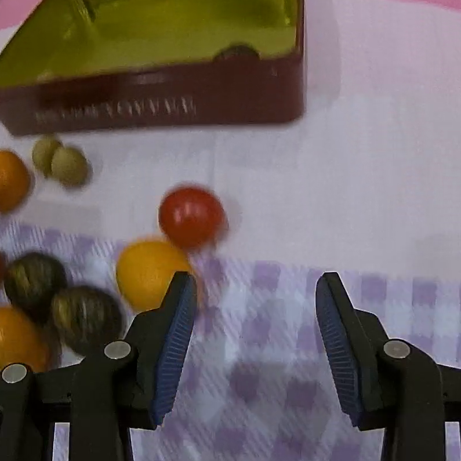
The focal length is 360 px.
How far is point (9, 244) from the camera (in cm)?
19.0
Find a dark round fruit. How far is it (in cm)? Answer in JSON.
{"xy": [84, 313], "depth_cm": 14.3}
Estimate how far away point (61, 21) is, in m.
0.287
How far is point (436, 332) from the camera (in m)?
0.142
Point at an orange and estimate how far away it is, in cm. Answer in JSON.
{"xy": [1, 177], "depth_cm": 18.2}
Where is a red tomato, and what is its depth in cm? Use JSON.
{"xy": [191, 216], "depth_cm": 15.6}
